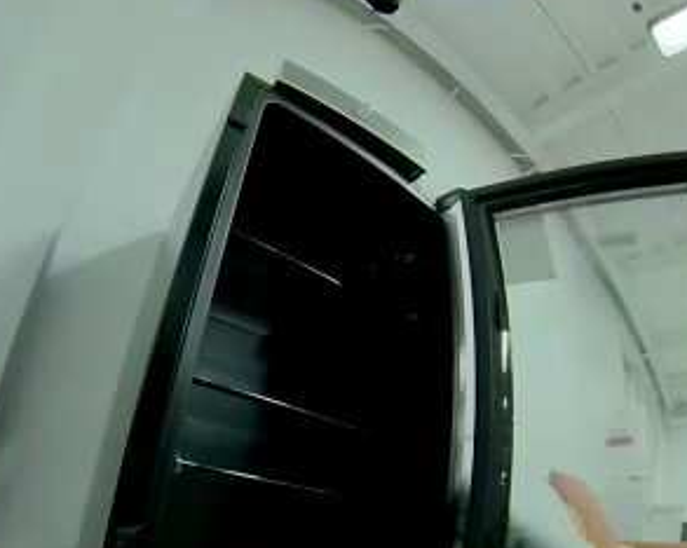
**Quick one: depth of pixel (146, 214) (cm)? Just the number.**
63.5

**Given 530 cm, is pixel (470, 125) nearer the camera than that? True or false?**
true

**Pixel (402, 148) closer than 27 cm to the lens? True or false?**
false

